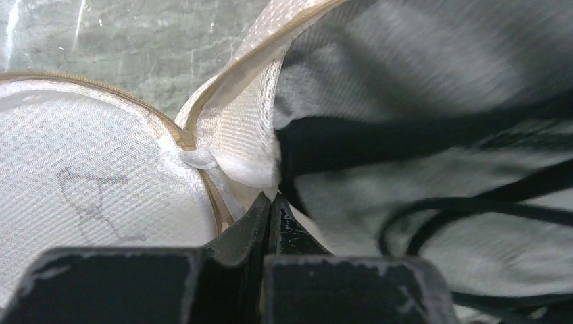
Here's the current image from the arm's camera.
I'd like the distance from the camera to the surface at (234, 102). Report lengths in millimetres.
147 millimetres

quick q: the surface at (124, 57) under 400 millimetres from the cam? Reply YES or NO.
YES

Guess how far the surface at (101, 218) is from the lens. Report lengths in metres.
0.177 metres

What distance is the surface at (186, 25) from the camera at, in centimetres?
21.8 centimetres

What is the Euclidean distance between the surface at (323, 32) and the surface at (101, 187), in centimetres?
15.4 centimetres

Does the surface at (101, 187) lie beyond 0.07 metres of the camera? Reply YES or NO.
YES

